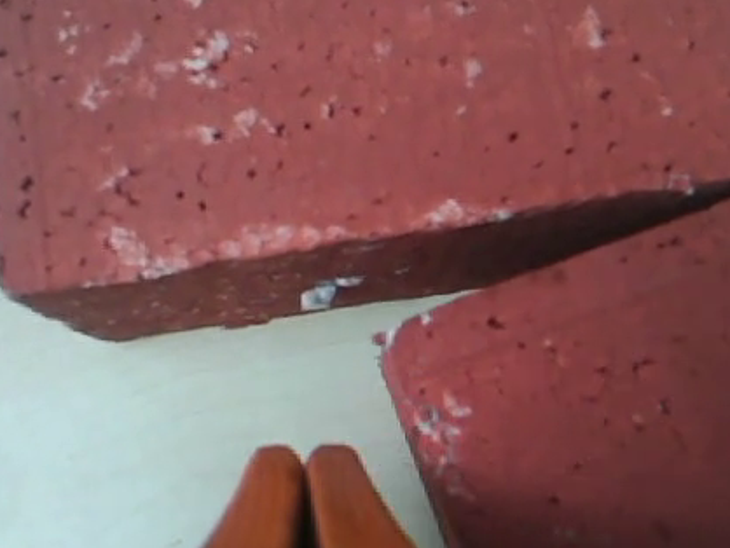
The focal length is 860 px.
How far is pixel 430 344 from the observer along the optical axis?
0.127m

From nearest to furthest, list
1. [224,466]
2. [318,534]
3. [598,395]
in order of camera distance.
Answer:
[318,534], [598,395], [224,466]

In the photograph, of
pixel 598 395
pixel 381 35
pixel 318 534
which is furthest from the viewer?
pixel 381 35

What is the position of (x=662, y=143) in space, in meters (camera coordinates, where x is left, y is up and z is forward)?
(-0.046, 0.020, 0.138)

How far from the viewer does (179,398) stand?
0.547ft

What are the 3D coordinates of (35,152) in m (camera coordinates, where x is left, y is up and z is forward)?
(0.054, 0.020, 0.138)

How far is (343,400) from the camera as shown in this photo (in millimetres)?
166

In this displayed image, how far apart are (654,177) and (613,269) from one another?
19 mm

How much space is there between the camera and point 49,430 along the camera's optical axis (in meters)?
0.166

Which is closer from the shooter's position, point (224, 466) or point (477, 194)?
point (477, 194)

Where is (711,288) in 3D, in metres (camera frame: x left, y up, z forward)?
(-0.048, -0.002, 0.126)

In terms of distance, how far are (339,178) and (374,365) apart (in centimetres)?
4.6

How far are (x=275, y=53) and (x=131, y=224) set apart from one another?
37mm

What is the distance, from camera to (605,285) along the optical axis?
0.417ft

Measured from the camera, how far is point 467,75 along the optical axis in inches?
5.55

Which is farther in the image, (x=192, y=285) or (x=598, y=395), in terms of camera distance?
(x=192, y=285)

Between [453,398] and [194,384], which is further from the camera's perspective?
[194,384]

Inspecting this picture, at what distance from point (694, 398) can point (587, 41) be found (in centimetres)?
5.8

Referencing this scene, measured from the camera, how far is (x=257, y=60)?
0.465ft

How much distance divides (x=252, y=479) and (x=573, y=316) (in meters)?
0.052

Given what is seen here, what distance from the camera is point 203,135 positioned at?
13.9 centimetres

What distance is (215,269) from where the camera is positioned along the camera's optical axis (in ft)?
0.453

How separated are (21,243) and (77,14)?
0.133 feet
